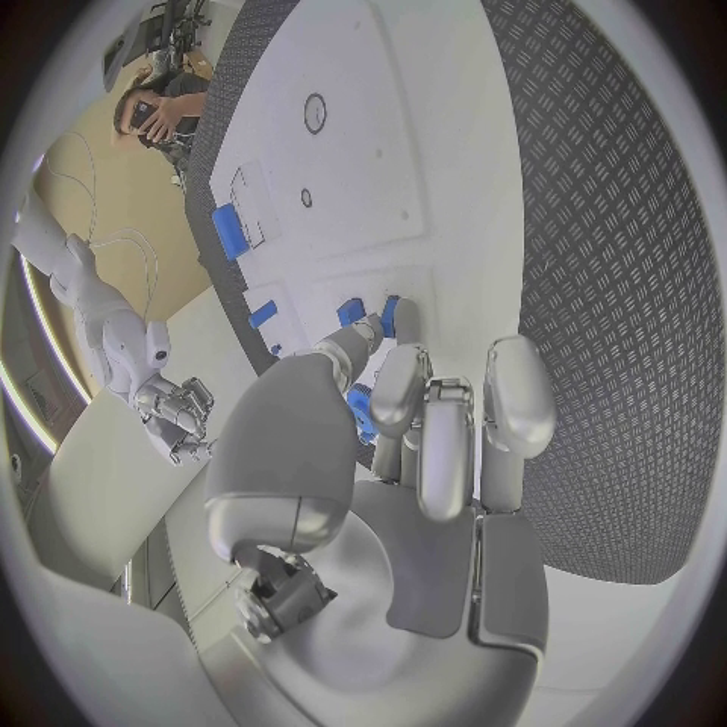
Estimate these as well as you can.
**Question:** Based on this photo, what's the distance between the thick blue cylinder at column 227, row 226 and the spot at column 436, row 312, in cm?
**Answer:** about 27 centimeters

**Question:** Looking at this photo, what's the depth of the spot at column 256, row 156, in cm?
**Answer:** about 15 centimeters

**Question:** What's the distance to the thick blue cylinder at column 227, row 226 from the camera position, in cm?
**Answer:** about 21 centimeters

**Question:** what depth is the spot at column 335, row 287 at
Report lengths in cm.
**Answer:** about 17 centimeters

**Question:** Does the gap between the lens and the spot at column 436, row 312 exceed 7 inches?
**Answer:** no

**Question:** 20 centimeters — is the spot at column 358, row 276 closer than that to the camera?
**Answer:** yes

